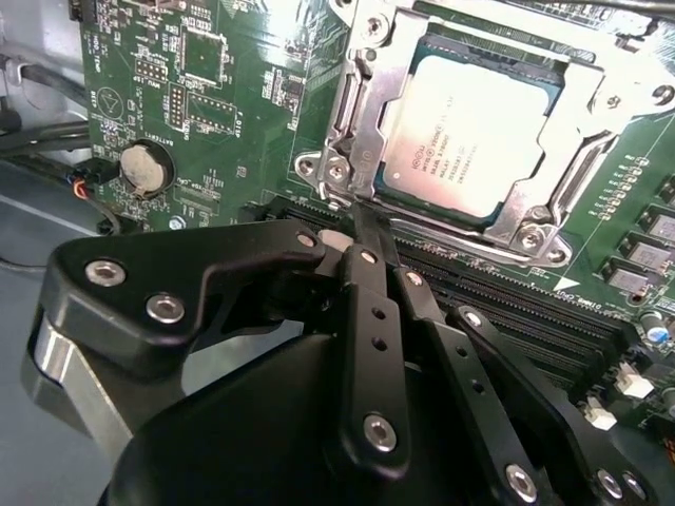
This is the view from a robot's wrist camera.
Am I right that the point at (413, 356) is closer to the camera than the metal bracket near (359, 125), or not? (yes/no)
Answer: yes
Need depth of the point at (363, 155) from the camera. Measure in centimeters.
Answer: 14.1 centimeters
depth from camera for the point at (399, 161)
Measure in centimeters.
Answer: 13.8 centimeters
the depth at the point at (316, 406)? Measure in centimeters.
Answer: 7.1 centimeters
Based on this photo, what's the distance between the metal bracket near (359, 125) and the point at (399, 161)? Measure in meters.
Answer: 0.018 meters
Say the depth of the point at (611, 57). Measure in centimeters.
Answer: 11.3 centimeters
